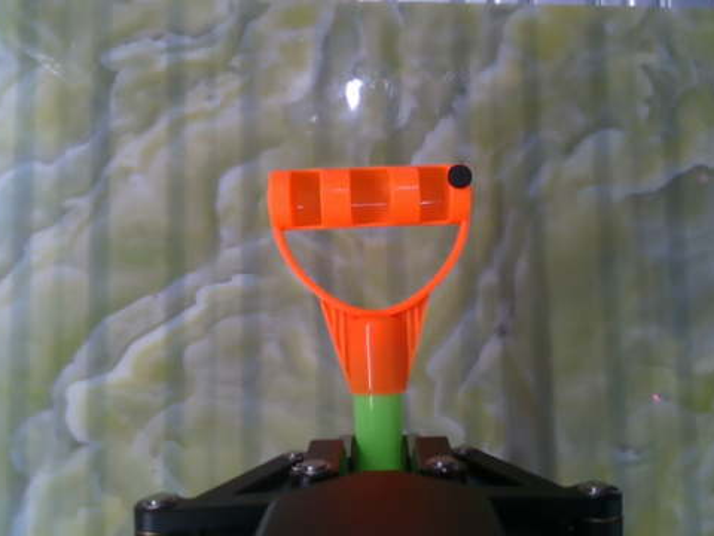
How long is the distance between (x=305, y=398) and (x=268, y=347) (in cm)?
3.4

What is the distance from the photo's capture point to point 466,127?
1.243 feet

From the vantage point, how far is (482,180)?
1.236 feet

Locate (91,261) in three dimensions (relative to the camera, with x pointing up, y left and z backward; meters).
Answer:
(0.004, 0.142, -0.370)

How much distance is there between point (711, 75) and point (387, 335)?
1.071ft

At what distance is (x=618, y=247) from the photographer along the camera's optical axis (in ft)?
1.229

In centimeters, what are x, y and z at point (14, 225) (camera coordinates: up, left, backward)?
(2.3, 18.3, -37.1)

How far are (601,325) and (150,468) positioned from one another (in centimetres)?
25.6

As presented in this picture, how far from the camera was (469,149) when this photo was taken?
1.240 feet

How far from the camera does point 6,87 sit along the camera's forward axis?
377mm

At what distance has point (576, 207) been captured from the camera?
0.376 metres

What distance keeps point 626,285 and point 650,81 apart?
0.120m

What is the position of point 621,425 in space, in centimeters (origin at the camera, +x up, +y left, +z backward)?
(-8.7, -14.6, -36.7)

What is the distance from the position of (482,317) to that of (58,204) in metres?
0.239

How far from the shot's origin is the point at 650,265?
374mm

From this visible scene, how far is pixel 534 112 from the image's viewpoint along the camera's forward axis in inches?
14.97

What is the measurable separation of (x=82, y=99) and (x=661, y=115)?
32.6 centimetres

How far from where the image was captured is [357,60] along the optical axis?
381mm
